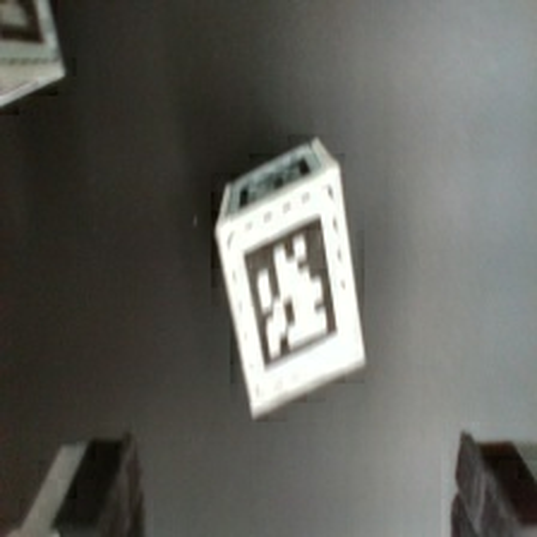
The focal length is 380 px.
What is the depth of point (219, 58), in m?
0.11
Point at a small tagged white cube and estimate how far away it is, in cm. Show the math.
Location: (281, 236)
Edges: (225, 286), (351, 269)
Apparent size = sqrt((351 - 225)**2 + (286 - 269)**2) = 127 px
True size ~ 3.2 cm
Distance from the camera = focal length * true size / apparent size = 380 * 3.2 / 127 = 9.6 cm
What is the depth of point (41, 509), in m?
0.07
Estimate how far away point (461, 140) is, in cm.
12.1
